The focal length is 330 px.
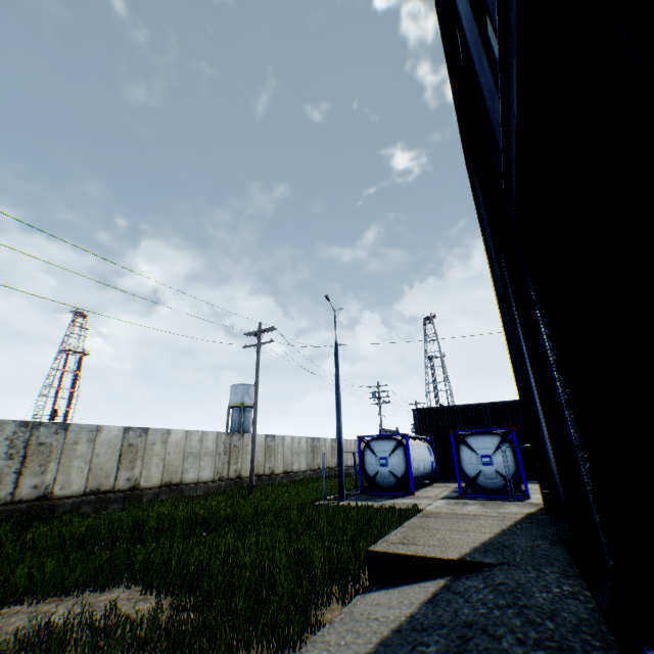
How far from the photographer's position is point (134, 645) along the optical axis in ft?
13.1

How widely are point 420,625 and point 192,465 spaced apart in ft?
60.6

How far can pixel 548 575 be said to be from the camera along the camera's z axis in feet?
14.1

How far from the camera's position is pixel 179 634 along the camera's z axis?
14.0 feet

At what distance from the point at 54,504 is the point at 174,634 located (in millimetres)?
13054

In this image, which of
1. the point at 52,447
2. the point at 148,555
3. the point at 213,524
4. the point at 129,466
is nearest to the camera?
the point at 148,555

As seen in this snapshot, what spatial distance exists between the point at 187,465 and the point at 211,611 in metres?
16.2

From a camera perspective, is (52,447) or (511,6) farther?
(52,447)

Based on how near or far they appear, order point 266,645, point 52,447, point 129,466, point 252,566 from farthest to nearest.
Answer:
point 129,466
point 52,447
point 252,566
point 266,645

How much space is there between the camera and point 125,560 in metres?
7.07

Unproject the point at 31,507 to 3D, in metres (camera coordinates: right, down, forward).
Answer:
(-11.26, 6.86, 12.45)

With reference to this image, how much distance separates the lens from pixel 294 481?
26.3 m

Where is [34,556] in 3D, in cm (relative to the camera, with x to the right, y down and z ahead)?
(-694, 544, 775)

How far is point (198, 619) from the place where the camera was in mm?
4453

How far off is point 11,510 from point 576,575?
55.9ft

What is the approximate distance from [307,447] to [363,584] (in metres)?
25.6

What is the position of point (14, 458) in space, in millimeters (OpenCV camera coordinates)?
(-11777, 4954, 12336)

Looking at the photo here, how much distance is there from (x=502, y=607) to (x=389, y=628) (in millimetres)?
1244

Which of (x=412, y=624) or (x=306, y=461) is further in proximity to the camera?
(x=306, y=461)

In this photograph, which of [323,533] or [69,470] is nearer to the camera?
[323,533]

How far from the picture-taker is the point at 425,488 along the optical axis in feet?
63.2

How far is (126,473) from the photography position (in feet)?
51.6

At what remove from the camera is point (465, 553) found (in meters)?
5.34
